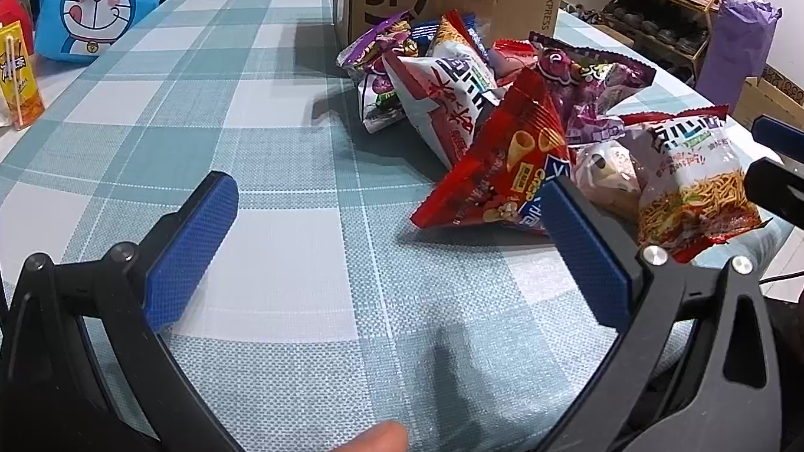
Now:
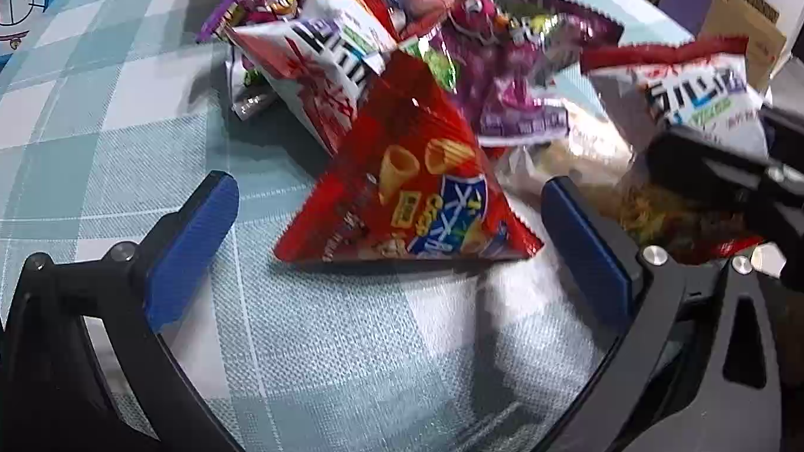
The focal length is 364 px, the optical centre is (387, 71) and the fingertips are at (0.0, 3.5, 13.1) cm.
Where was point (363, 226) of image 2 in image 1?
[492, 190]
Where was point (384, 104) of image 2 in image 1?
[514, 102]
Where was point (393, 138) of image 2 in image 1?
[519, 126]
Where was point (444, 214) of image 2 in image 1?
[544, 186]
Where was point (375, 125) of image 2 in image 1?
[507, 117]
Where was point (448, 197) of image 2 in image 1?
[548, 172]
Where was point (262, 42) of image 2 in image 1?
[414, 68]
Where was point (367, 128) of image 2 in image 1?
[501, 120]
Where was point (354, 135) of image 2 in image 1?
[492, 125]
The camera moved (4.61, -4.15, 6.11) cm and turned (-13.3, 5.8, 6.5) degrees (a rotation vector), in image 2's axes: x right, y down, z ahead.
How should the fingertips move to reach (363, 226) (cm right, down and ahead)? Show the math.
In image 1: (492, 190)
Lens distortion: small
With the camera's turn undone = (492, 190) rotated by (13.3, -5.8, -6.5) degrees = (457, 90)
Disparity in y = 90 - 226 = -136 px
Pixels from centre = 90 - 71 = 19 px
Depth = (focal length * move down - pixels from centre * move ahead) / disparity = (364 * (-4.15) - 19 * 6.11) / (-136) = (-1510.6 - 116.09) / (-136) = -1626.69 / (-136) = 12.0 cm
Right of the camera ≈ -0.9 cm
Down from the camera ≈ 5.5 cm
From the fingertips = (right, down, depth) - fingertips = (-0.9, 5.5, 12.0) - (0.0, 3.5, 13.1) = (-0.9, 2.0, -1.1) cm
If I closed now, would that point be between the fingertips? maybe
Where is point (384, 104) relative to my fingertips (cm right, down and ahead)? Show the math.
In image 1: (514, 102)
Lens distortion: small
With the camera's turn undone = (514, 102) rotated by (13.3, -5.8, -6.5) degrees = (473, 5)
Disparity in y = 5 - 104 = -99 px
Pixels from centre = 5 - 71 = -66 px
Depth = (focal length * move down - pixels from centre * move ahead) / disparity = (364 * (-4.15) - (-66) * 6.11) / (-99) = (-1510.6 - (-403.26)) / (-99) = -1107.34 / (-99) = 11.2 cm
Right of the camera = (x - centre x) * depth / focal length = (384 - 387) * 11.2 / 364 = -0.1 cm
Down from the camera = (y - centre y) * depth / focal length = (104 - 71) * 11.2 / 364 = 1.0 cm
From the fingertips = (right, down, depth) - fingertips = (-0.1, 1.0, 11.2) - (0.0, 3.5, 13.1) = (-0.1, -2.5, -1.9) cm
If I closed now, would that point be between the fingertips? no
